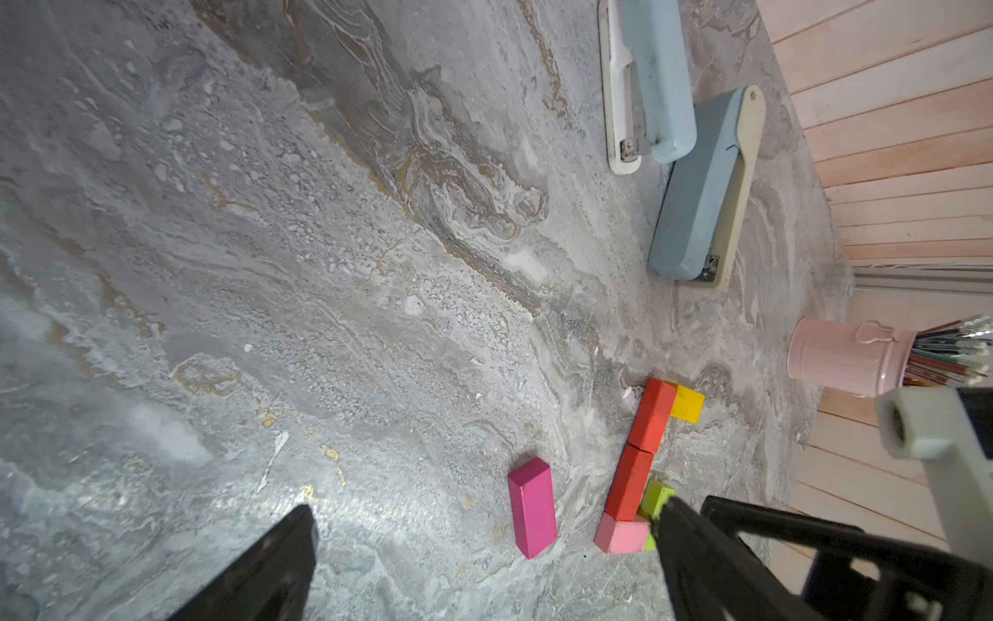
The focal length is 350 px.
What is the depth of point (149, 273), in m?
0.129
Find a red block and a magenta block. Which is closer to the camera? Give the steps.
Red block: pixel (636, 460), depth ≈ 30.1 cm
Magenta block: pixel (532, 499), depth ≈ 23.8 cm
Compare the depths: 23.8 < 30.1
Answer: magenta block
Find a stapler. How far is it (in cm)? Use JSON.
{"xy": [711, 143], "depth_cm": 26.6}
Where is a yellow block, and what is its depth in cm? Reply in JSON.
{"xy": [688, 406], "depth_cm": 33.6}
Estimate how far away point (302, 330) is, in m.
0.160
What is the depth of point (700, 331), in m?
0.358
